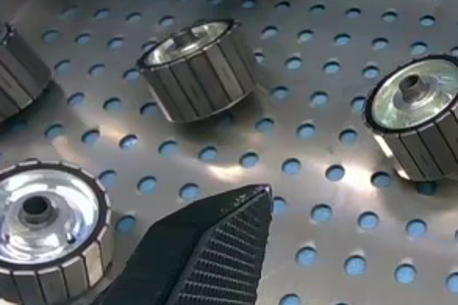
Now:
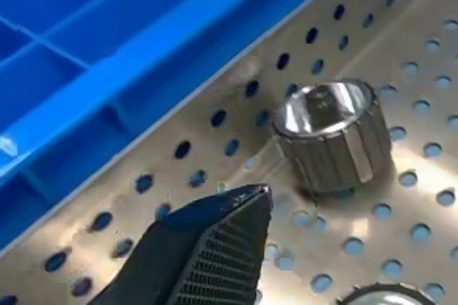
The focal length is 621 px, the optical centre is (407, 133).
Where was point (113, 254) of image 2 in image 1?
out of view
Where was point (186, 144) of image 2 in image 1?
out of view
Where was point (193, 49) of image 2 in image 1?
out of view
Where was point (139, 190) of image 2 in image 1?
out of view
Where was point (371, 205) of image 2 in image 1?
[44, 129]
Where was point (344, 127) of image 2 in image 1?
out of view
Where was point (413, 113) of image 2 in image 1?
[78, 46]
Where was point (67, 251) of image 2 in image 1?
out of view
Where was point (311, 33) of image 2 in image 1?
out of view
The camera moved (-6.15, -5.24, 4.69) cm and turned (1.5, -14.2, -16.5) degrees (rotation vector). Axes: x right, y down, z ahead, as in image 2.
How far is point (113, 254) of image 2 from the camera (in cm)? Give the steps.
Same point in image 1: out of view, so can't triangulate
Depth ~ 19.6 cm
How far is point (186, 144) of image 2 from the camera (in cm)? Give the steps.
Same point in image 1: out of view, so can't triangulate
Depth ~ 20.9 cm
